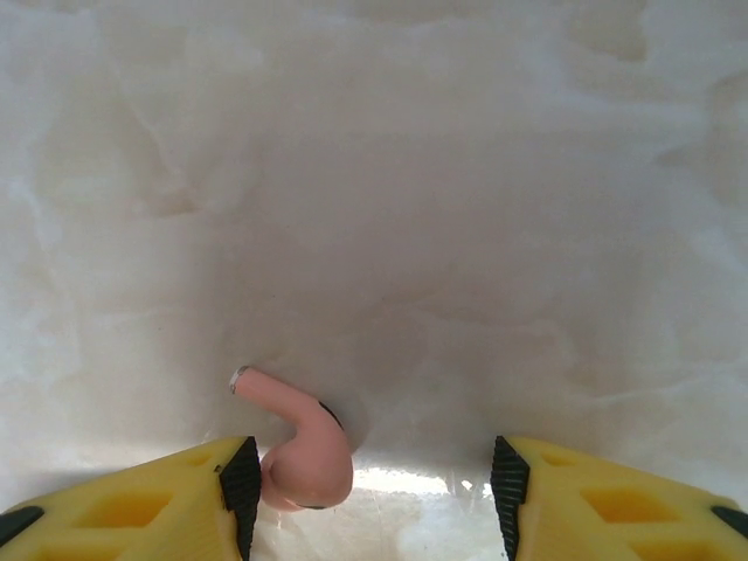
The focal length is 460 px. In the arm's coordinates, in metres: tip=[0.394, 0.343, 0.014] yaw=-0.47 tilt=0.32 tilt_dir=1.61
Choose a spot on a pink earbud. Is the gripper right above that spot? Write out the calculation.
Pink earbud: pixel (302, 450)
Going straight down, the gripper lands at: (379, 449)
Error right in the picture ≈ -0.015 m
Error up in the picture ≈ 0.003 m
Picture right, in the arm's axes = (cos(yaw), sin(yaw)) = (cos(-0.47), sin(-0.47)) = (0.892, -0.453)
Picture up, in the arm's axes = (-sin(yaw), cos(yaw)) = (0.453, 0.892)
Move = error right * picture right + error up * picture up = -0.015 * (0.892, -0.453) + 0.003 * (0.453, 0.892) = (-0.012, 0.009) m
New position = tip + move = (0.394, 0.343) + (-0.012, 0.009) = (0.382, 0.352) m
Distance to move = sqrt((-0.012)^2 + 0.009^2) = 0.015 m
Lined up (within 0.02 m)? 0.015 < 0.02, so yes
